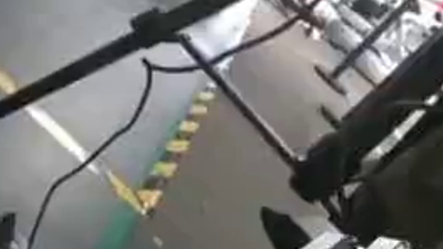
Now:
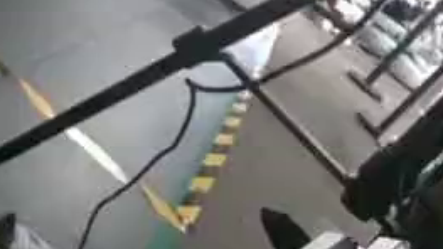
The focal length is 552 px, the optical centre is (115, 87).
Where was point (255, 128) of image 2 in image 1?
[220, 117]
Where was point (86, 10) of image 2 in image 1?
out of view
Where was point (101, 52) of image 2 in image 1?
[70, 36]
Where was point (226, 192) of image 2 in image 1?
[188, 178]
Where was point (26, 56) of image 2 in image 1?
out of view
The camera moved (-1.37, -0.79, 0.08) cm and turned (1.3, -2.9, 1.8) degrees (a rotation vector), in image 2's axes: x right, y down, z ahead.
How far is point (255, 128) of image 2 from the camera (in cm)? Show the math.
Match in image 1: (220, 117)
Lens distortion: small
With the camera's turn undone = (220, 117) rotated by (-1.3, 2.9, -1.8) degrees = (251, 126)
Shift in x = 251 - 255 = -4 px, too small to triangulate
Depth ~ 171.2 cm
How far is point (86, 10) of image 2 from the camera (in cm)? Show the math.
Match in image 1: out of view, so can't triangulate
Depth ~ 171.3 cm
